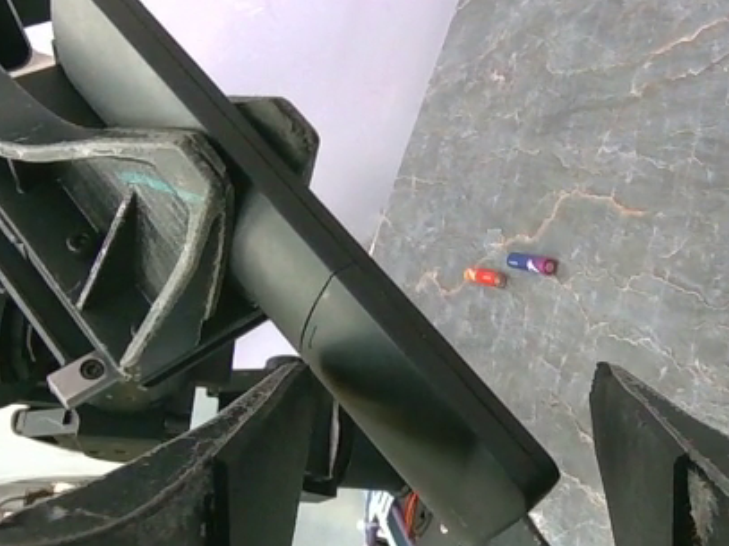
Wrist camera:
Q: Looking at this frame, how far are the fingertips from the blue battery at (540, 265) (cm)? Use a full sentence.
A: The distance from the fingertips to the blue battery at (540, 265) is 29 centimetres.
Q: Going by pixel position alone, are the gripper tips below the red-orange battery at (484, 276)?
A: Yes.
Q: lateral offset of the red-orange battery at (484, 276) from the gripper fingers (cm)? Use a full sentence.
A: The side-to-side move that centers the gripper on the red-orange battery at (484, 276) is 2 centimetres right.
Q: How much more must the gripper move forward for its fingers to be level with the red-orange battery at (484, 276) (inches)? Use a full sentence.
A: Only counting the approach direction, the red-orange battery at (484, 276) is forward of the fingertip plane by 9 inches.
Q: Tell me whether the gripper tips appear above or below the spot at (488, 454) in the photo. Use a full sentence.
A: The gripper tips appear above the spot at (488, 454) in the photo.
